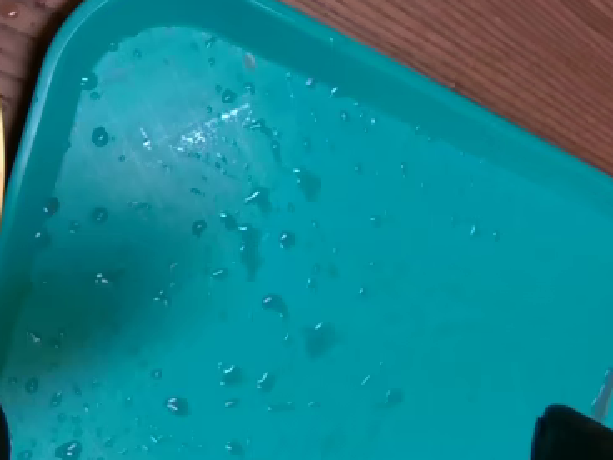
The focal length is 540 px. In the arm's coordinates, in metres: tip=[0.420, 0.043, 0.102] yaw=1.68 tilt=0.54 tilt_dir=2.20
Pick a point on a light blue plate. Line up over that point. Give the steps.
Light blue plate: pixel (274, 369)
Where the gripper would land: (126, 277)
Gap right in the image ≈ 0.058 m
Gap up in the image ≈ -0.047 m
Image right, in the arm's axes = (cos(yaw), sin(yaw)) = (cos(1.68), sin(1.68)) = (-0.109, 0.994)
Image up, in the arm's axes = (-sin(yaw), cos(yaw)) = (-0.994, -0.109)
Move = gap right × image right + gap up × image up = 0.058 × (-0.109, 0.994) + (-0.047) × (-0.994, -0.109) = (0.040, 0.063) m
Target = tip + move = (0.420, 0.043) + (0.040, 0.063) = (0.460, 0.106) m
Distance to move = √(0.040² + 0.063²) = 0.075 m
Lined up already (within 0.02 m)? 0.075 ≥ 0.02, so no
